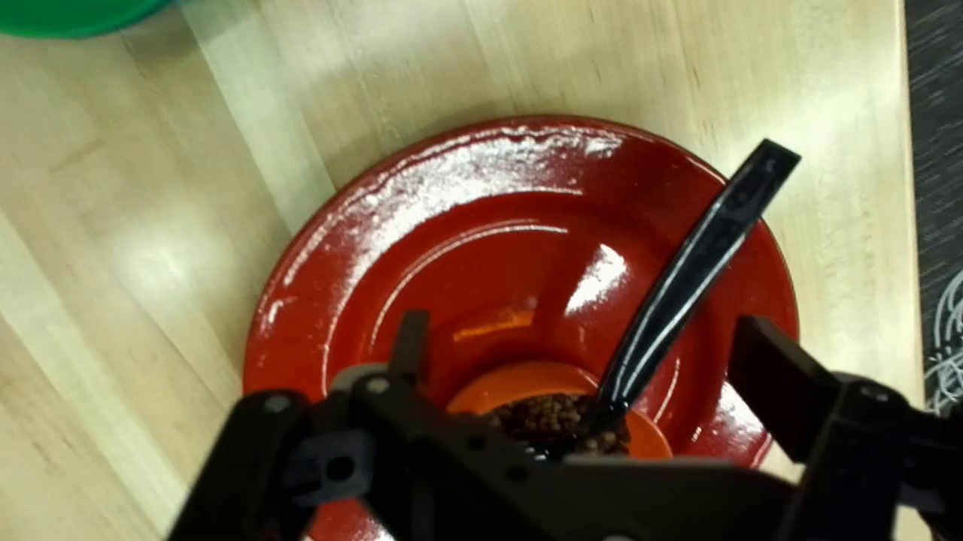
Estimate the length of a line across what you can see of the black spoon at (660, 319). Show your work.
Real size ~ 14.5 cm
Edge pixels: (561, 456), (785, 149)
Size in pixels = sqrt((785 - 561)**2 + (456 - 149)**2) = 380 px
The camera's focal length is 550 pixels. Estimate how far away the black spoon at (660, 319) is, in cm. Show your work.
Depth = focal length * real size / size in pixels = 550 * 14.5 / 380 = 21.0 cm
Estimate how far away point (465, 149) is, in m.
0.22
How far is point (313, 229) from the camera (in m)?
0.22
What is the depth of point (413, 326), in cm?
14.3
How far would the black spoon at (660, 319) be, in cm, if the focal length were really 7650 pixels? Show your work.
Depth = focal length * real size / size in pixels = 7650 * 14.5 / 380 = 291.9 cm
